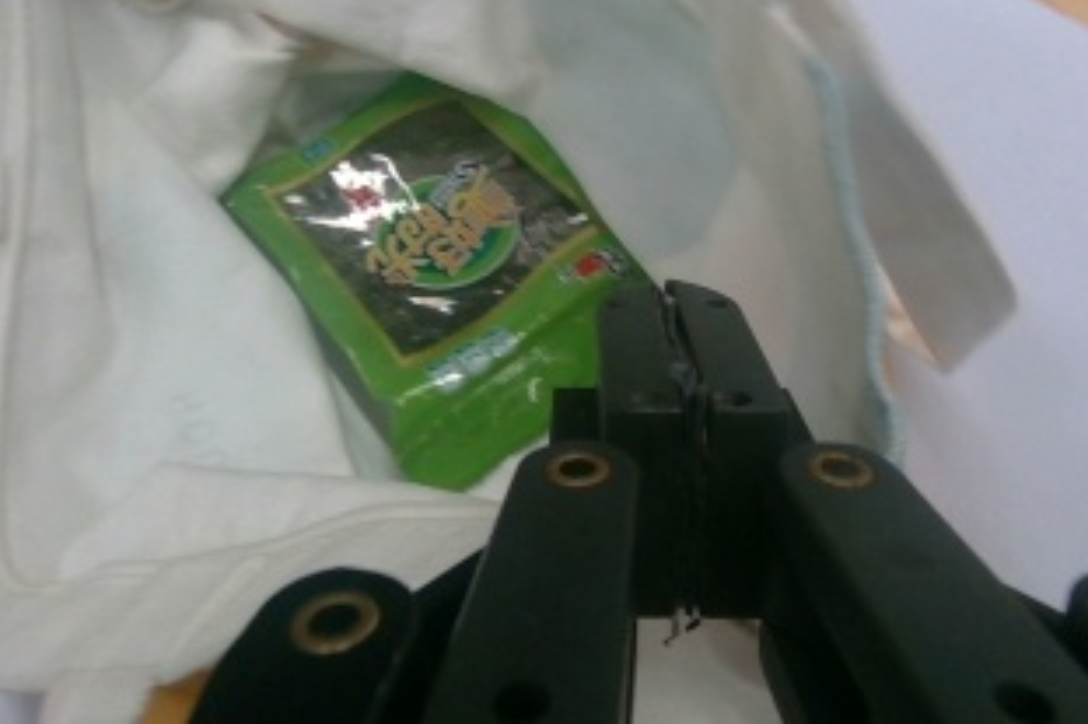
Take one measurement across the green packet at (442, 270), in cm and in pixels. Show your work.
True span ≈ 10.5 cm
Edges: (325, 351), (576, 178)
Span in pixels = √((576 − 325)² + (351 − 178)²) = 305 px
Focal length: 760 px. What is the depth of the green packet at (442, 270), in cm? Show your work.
Depth = focal length × true span ÷ span in pixels = 760 × 10.5 ÷ 305 = 26.2 cm
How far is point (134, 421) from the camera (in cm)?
21.3
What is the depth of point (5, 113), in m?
0.214
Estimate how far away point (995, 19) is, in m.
0.354
